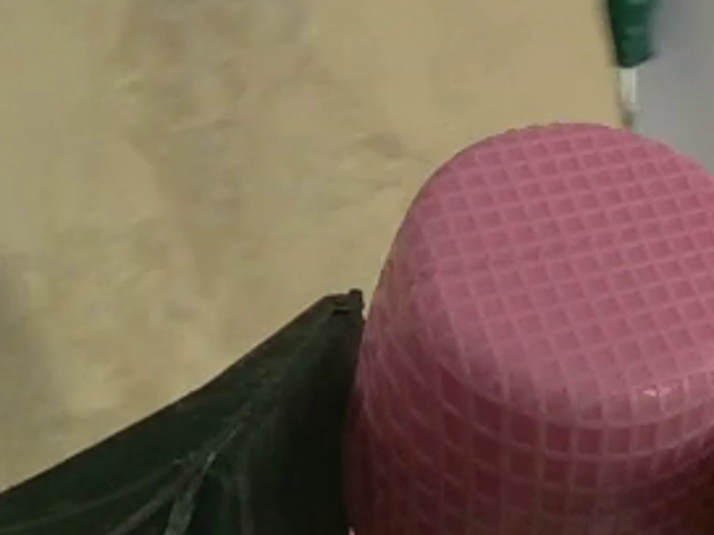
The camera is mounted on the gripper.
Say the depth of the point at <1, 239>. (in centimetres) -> 36.9 cm
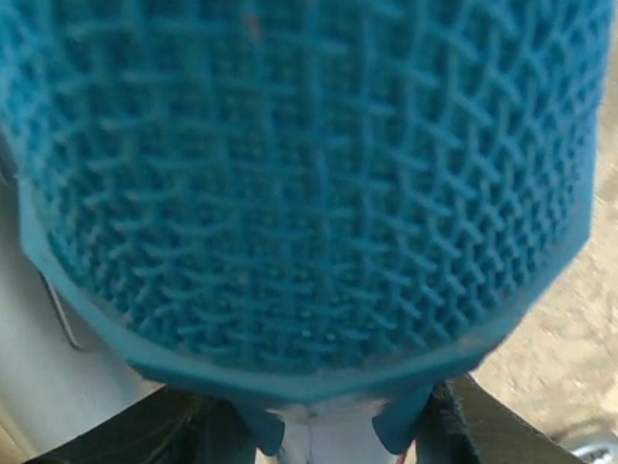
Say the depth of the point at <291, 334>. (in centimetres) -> 7.7 cm
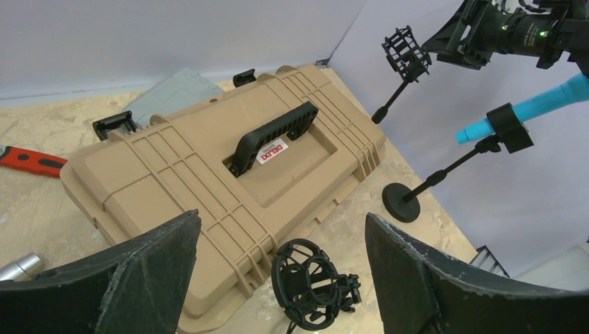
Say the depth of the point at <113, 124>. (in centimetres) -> 40.5 cm
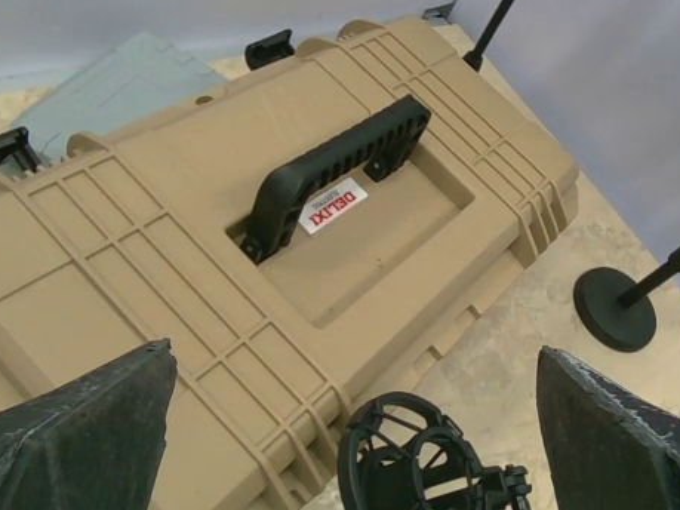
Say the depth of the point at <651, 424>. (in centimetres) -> 9.3 cm
